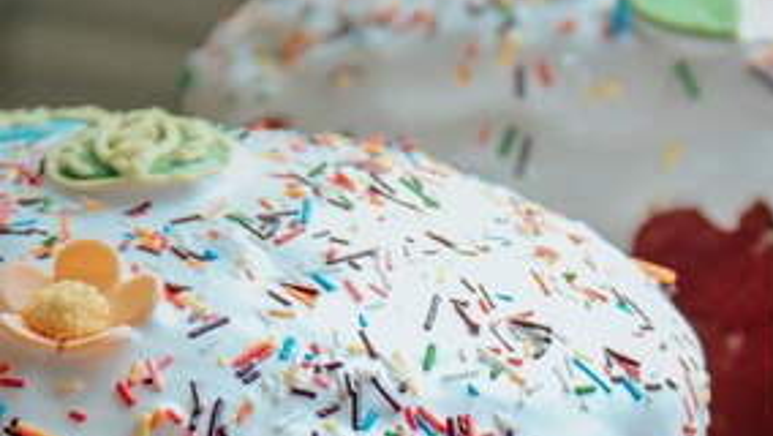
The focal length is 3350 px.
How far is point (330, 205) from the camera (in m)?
0.49
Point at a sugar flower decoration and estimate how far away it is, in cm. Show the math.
Location: (137, 151)
Opposite edges: (47, 159), (229, 143)
Span in pixels = sqrt((229 - 47)**2 + (159 - 143)**2) = 183 px
Physical span ~ 2.7 cm
Depth = focal length * physical span / span in pixels = 3350 * 2.7 / 183 = 49.4 cm
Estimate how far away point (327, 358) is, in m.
0.46
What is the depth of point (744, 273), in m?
0.59
